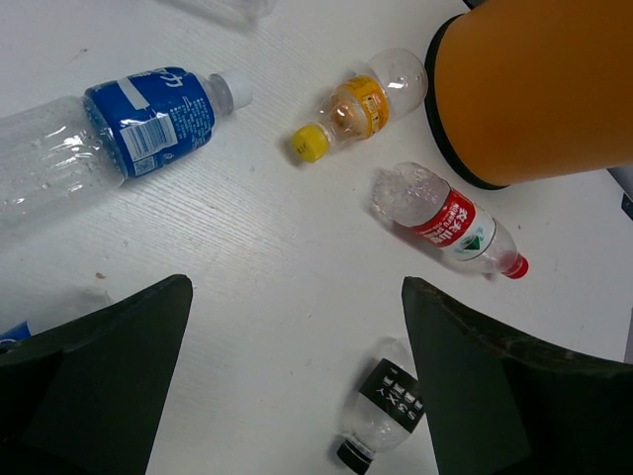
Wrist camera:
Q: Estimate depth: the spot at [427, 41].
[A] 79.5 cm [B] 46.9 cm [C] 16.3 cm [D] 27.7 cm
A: [B]
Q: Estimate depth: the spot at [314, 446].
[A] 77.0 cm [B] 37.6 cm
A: [B]
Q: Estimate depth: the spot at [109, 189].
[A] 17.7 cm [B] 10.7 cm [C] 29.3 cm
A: [C]
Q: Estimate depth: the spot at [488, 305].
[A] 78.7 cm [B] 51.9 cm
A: [B]
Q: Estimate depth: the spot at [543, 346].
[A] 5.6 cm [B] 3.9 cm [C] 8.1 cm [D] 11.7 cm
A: [C]
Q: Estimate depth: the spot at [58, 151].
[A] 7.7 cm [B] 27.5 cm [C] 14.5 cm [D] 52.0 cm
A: [B]
